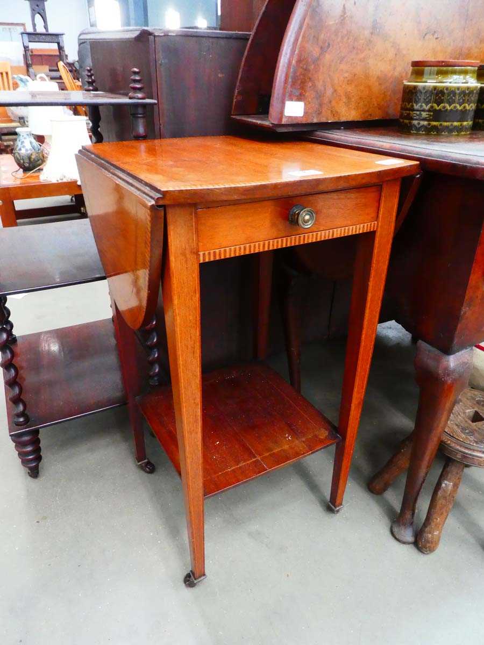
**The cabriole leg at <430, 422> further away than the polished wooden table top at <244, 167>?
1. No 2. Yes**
2

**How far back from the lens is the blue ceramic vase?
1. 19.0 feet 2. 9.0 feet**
2

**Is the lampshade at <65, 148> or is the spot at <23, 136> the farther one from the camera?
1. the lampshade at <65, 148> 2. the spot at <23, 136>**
2

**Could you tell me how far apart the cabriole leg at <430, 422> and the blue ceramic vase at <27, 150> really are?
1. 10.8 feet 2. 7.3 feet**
2

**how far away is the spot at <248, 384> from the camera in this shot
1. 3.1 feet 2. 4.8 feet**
2

